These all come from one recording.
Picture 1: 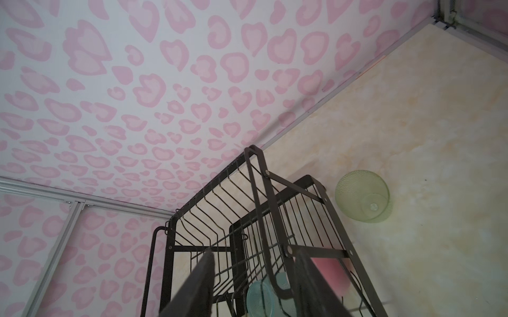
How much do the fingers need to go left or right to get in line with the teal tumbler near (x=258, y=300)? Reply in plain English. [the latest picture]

Estimate: 0.5 in to the right.

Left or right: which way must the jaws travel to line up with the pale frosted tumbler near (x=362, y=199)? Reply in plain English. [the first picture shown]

Going by the photo, right.

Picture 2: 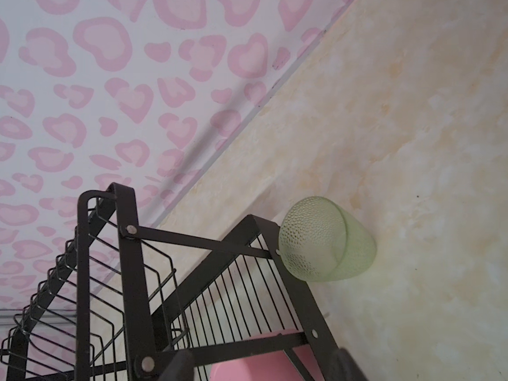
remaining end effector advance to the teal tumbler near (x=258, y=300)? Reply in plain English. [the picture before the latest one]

4.1 in ahead.

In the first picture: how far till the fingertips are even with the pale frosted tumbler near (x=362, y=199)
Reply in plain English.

Looks like 6.4 in.

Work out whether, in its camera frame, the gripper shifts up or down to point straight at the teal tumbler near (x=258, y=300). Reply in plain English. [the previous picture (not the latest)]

Looks like down.

